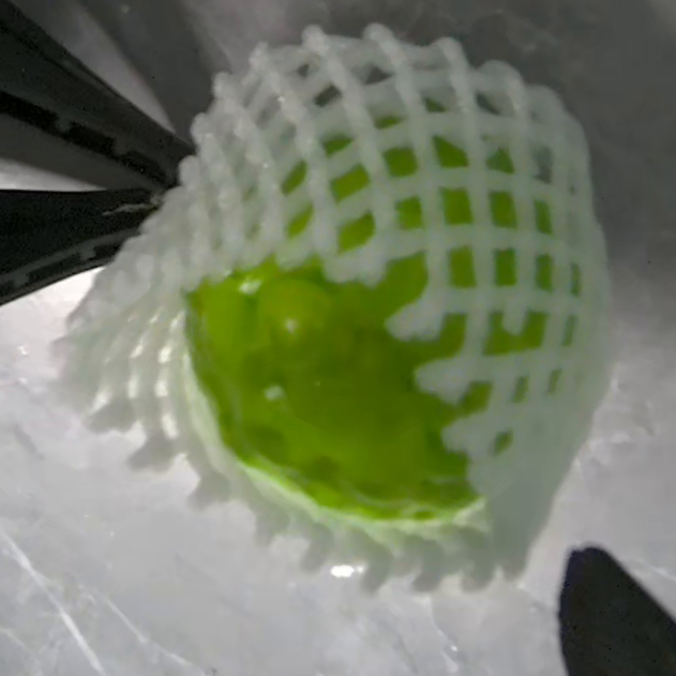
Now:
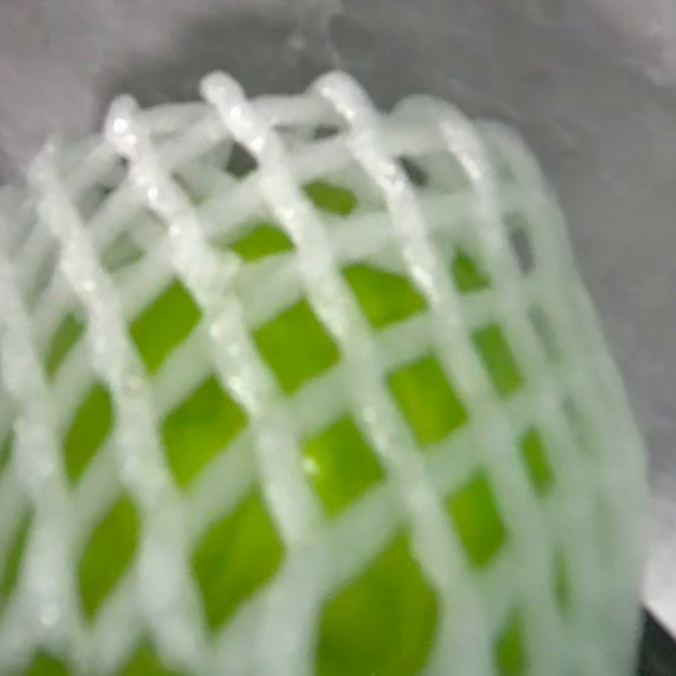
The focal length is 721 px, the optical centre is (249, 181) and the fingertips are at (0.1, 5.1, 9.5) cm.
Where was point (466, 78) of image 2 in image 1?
out of view
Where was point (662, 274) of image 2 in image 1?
[666, 119]
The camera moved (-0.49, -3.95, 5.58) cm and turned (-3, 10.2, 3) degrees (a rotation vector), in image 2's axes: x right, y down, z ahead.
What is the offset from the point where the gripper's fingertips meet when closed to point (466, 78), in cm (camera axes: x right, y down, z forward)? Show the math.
Match in image 1: out of view, so can't triangulate
Estimated depth ≈ 11.0 cm
Right of the camera = (x - centre x) × depth / focal length = (466 - 249) × 11.0 / 721 = 3.3 cm
Down from the camera = (y - centre y) × depth / focal length = (78 - 181) × 11.0 / 721 = -1.6 cm
From the fingertips = (right, down, depth) - fingertips = (3.3, -1.6, 11.0) - (0.1, 5.1, 9.5) = (3.2, -6.7, 1.5) cm
Between the fingers? no
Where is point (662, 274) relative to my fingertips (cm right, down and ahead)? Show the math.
Match in image 1: (666, 119)
Lens distortion: small
With the camera's turn undone = (666, 119) rotated by (3, -10.2, -3) degrees = (507, 70)
Shift in y = 70 - 274 = -204 px
Pixels from centre = 70 - 181 = -111 px
Depth = (focal length × move down - pixels from centre × move ahead) / shift = (721 × (-3.95) - (-111) × 5.58) / (-204) = (-2847.95 - (-619.38)) / (-204) = -2228.57 / (-204) = 10.9 cm
Right of the camera = (x - centre x) × depth / focal length = (662 - 249) × 10.9 / 721 = 6.2 cm
Down from the camera = (y - centre y) × depth / focal length = (274 - 181) × 10.9 / 721 = 1.4 cm
From the fingertips = (right, down, depth) - fingertips = (6.2, 1.4, 10.9) - (0.1, 5.1, 9.5) = (6.1, -3.7, 1.4) cm
Between the fingers? no
